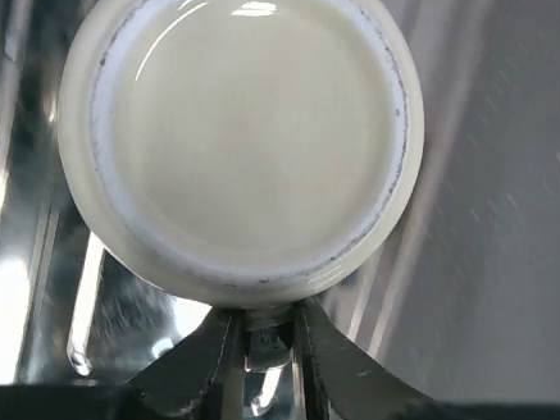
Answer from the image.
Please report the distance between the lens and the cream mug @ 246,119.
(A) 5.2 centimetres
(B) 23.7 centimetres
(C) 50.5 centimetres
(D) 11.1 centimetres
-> (D)
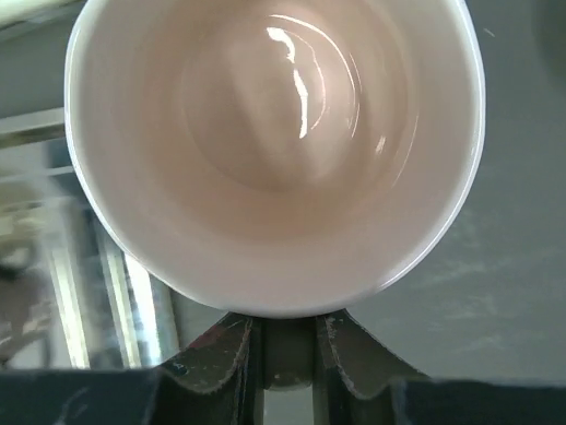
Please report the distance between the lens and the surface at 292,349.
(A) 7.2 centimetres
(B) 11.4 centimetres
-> (B)
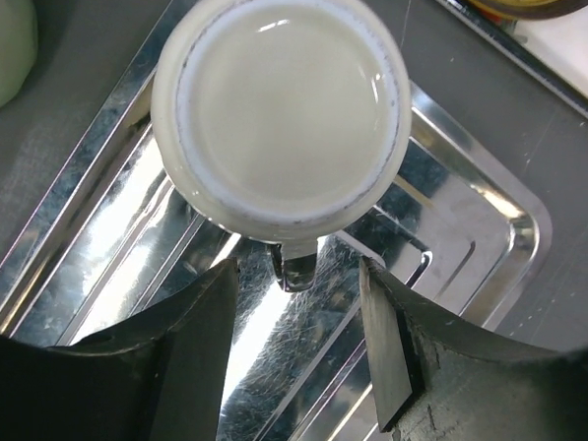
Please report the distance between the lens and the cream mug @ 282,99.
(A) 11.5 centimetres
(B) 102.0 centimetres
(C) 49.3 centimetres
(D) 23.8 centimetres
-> (A)
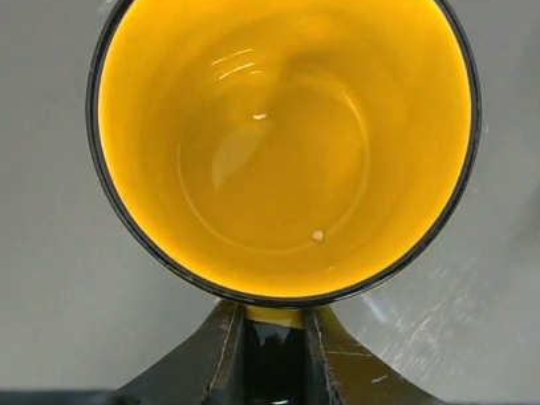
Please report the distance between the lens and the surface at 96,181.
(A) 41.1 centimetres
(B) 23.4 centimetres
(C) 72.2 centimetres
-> (B)
